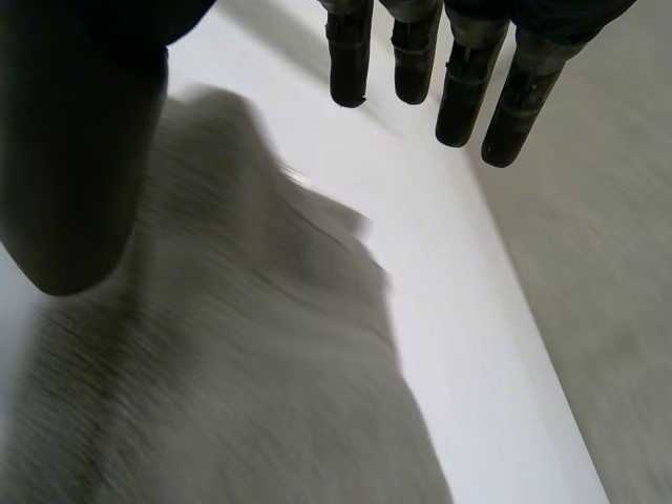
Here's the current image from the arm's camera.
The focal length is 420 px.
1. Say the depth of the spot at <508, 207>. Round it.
0.78 m
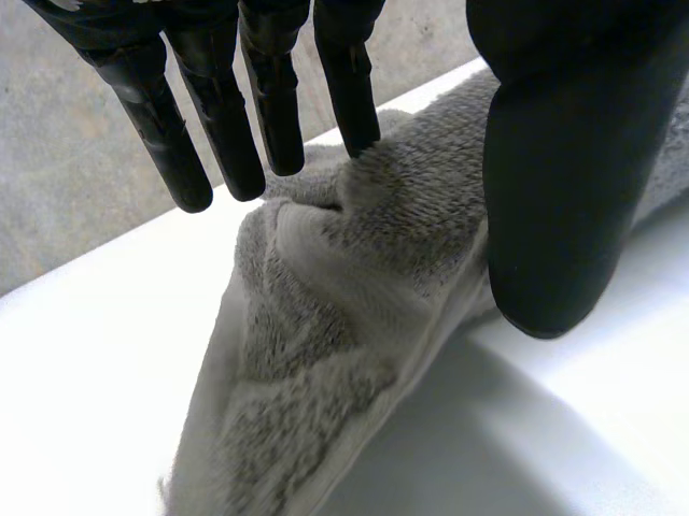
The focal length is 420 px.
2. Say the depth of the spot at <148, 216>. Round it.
0.62 m
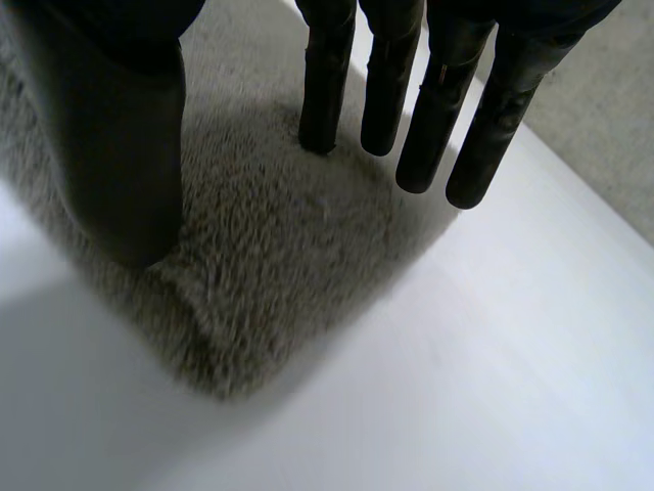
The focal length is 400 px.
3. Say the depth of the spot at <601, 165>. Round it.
0.61 m
